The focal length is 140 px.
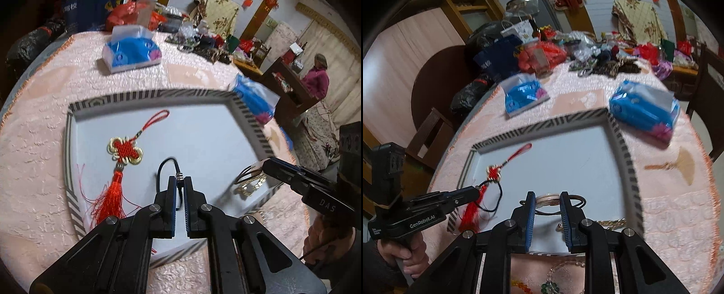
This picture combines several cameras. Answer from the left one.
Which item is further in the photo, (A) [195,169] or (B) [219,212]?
(A) [195,169]

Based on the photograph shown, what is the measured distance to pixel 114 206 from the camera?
0.141 m

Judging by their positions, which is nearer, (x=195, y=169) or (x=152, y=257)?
(x=152, y=257)

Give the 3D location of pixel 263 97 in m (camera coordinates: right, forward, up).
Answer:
(0.217, 0.290, 0.127)

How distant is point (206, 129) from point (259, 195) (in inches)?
6.40

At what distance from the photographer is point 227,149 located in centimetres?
24.2

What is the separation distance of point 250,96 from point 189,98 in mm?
164

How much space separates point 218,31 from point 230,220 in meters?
3.119

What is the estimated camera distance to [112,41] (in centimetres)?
21.9

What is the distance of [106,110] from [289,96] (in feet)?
2.959

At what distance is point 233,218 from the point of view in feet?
0.237

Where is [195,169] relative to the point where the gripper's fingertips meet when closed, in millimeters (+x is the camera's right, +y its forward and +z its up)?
(26, 74, 3)

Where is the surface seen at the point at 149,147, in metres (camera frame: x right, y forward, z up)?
(-0.041, 0.199, 0.001)

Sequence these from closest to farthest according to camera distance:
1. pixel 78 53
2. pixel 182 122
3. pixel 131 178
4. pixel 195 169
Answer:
pixel 131 178, pixel 195 169, pixel 182 122, pixel 78 53

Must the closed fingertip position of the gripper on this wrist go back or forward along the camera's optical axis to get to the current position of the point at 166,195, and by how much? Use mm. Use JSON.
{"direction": "back", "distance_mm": 36}

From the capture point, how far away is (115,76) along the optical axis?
0.251m

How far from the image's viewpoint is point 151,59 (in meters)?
0.283

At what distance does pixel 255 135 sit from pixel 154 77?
257 millimetres

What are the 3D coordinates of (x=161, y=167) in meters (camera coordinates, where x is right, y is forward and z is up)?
(-0.024, 0.189, -0.027)

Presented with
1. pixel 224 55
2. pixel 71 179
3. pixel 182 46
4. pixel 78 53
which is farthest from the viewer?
pixel 224 55

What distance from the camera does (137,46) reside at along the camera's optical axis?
244 millimetres

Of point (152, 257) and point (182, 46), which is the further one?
point (182, 46)

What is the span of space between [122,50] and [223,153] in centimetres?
30.2

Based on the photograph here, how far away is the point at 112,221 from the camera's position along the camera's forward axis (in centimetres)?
6.5

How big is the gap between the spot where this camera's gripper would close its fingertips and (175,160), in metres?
0.073

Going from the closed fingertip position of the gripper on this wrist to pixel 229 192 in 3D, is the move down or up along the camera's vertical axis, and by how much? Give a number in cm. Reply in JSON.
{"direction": "down", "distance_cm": 3.5}

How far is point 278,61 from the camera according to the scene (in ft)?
2.008
